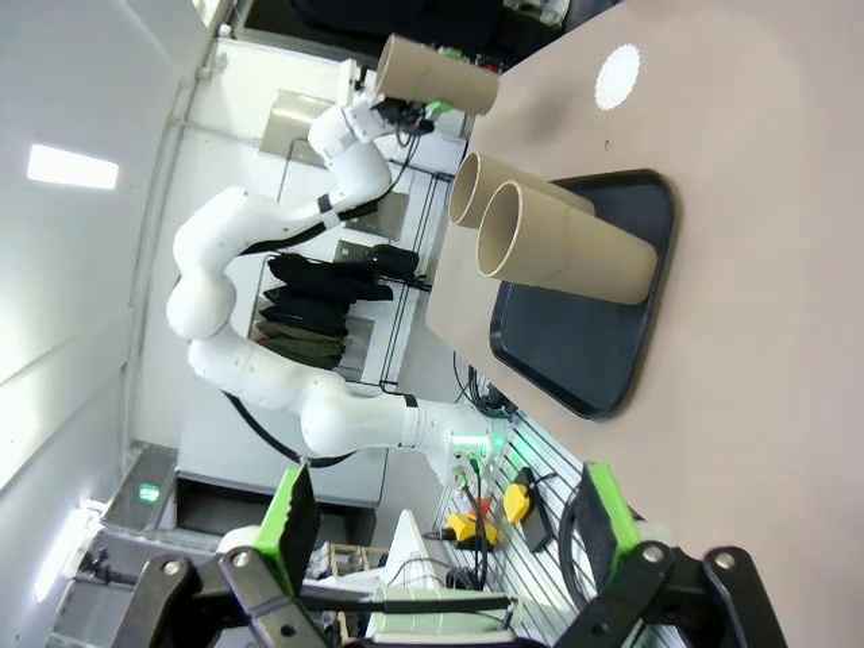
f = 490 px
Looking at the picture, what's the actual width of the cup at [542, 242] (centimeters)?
7.6 cm
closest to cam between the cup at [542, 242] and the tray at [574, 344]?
the cup
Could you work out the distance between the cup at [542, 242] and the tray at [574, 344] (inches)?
8.0 in
